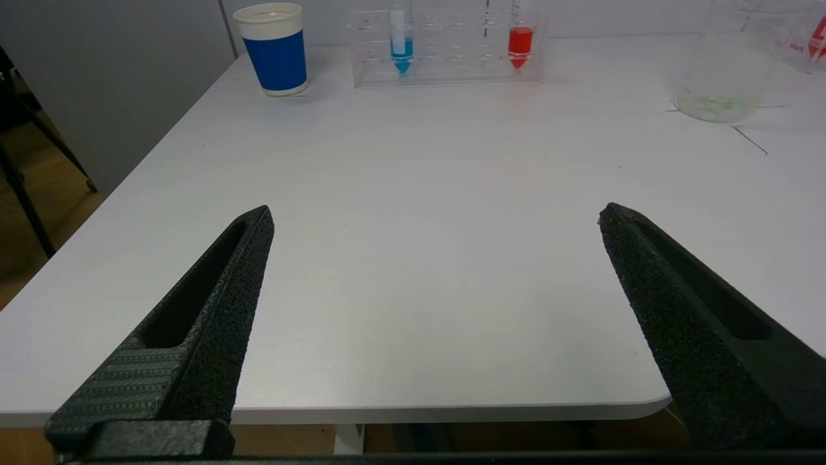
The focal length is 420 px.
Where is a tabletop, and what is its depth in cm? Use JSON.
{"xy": [413, 258], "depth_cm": 29.7}
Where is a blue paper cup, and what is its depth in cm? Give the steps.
Position in the image: (277, 54)
Edges: (247, 51), (304, 47)
Span in pixels = √((304 - 247)² + (51 - 47)²) = 57 px
True span ≈ 6.5 cm
Depth = focal length × true span / span in pixels = 420 × 6.5 / 57 = 47.9 cm
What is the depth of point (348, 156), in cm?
40.0
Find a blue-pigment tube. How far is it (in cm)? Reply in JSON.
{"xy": [402, 48], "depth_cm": 51.7}
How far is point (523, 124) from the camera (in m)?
0.429
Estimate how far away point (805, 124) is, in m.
0.399
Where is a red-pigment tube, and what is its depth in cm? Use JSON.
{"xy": [521, 46], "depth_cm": 49.6}
